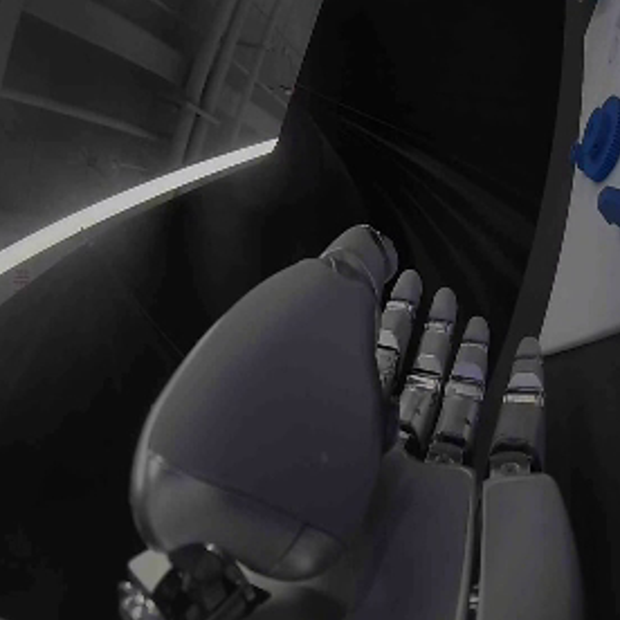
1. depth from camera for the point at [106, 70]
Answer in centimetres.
162.1 centimetres
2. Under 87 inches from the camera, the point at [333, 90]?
yes
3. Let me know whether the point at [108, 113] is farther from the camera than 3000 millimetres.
no
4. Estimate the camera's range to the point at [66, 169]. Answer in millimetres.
1795 millimetres
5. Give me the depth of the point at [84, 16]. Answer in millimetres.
1243 millimetres
